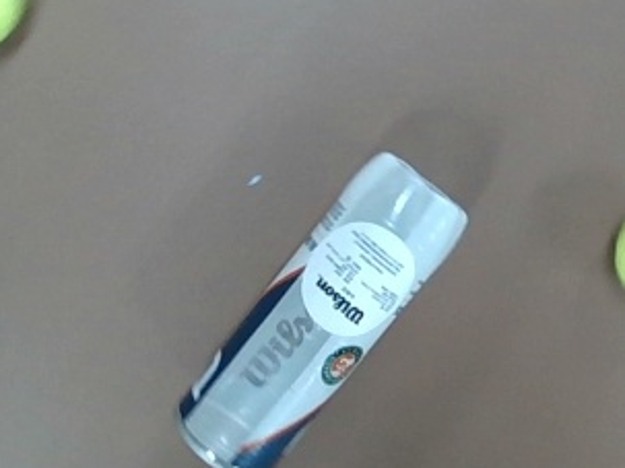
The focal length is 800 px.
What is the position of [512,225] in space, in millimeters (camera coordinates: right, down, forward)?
(136, -6, 532)

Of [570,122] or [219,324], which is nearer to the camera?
[570,122]

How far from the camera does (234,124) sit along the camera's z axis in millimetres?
521

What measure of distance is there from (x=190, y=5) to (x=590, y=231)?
11.90 inches

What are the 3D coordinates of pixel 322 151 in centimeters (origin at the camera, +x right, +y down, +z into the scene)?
(0.8, -5.4, 52.4)

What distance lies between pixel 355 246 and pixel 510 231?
0.127 meters

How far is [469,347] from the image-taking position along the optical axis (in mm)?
552

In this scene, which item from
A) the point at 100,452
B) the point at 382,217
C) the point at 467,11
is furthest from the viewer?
the point at 100,452

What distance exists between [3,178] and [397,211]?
0.252 meters

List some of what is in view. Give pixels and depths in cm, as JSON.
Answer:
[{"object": "can", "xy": [324, 314], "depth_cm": 47.4}]

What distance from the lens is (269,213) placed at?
53.3cm

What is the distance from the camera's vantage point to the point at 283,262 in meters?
0.541

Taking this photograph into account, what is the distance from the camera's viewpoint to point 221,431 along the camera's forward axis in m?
0.489

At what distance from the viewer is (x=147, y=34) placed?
1.671 feet

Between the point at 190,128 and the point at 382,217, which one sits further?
the point at 190,128

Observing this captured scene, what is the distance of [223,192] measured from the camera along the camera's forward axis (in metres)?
0.531

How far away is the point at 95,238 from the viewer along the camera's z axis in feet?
1.766

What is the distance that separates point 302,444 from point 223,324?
4.04 inches
